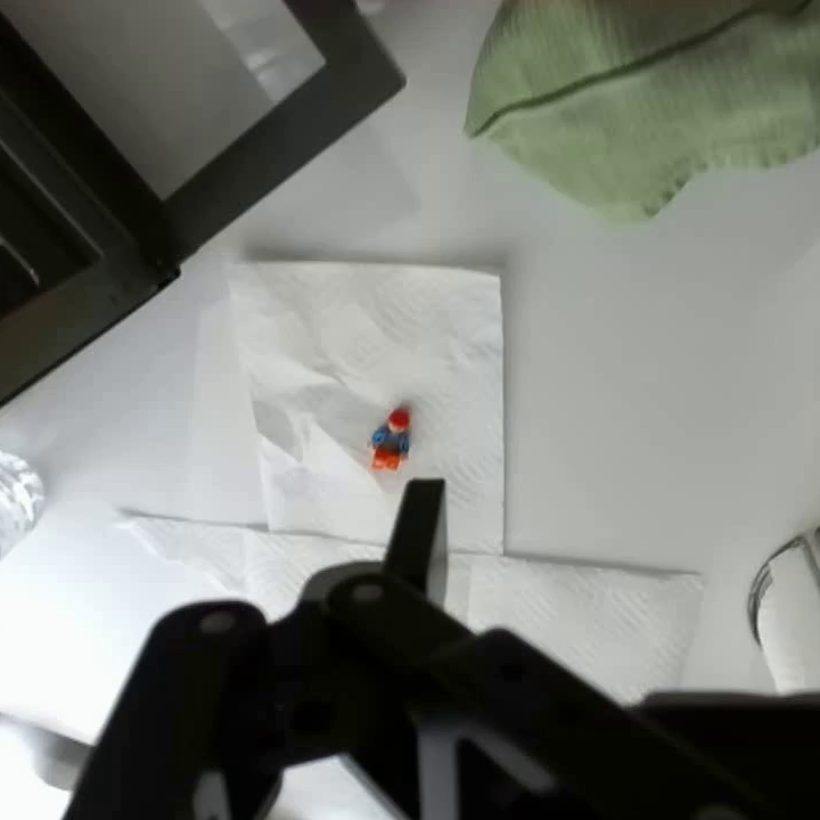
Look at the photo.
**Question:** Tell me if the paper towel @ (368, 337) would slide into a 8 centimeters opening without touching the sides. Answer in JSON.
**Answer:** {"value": false}

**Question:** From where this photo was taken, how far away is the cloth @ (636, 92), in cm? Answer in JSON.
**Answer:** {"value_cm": 33.3}

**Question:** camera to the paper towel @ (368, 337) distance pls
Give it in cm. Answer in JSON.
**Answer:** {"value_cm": 47.7}

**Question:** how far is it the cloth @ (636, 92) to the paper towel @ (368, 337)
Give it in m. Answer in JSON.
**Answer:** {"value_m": 0.213}

